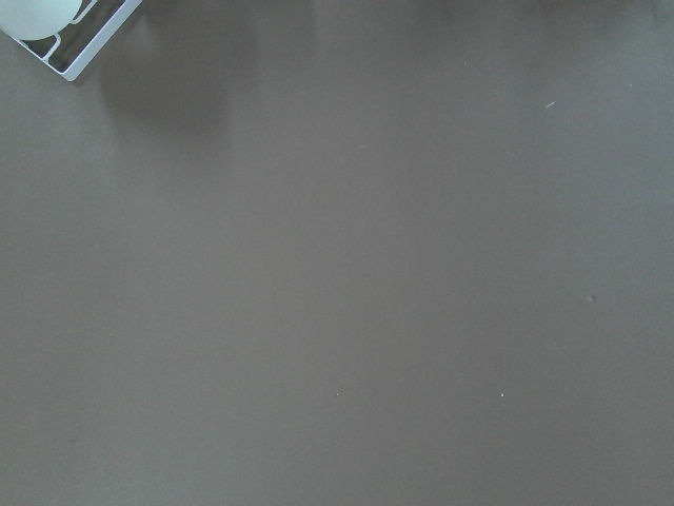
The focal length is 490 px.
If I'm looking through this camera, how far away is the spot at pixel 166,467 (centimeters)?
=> Around 39.9 cm.
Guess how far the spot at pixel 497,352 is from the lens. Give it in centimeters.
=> 39.9 cm, roughly.
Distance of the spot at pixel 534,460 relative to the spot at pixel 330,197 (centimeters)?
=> Just about 26.9 cm.
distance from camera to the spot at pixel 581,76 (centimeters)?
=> That's 42.4 cm.
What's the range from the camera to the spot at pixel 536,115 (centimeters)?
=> Roughly 42.1 cm from the viewpoint.
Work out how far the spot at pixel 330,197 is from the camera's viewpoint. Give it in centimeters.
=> 42.0 cm from the camera.
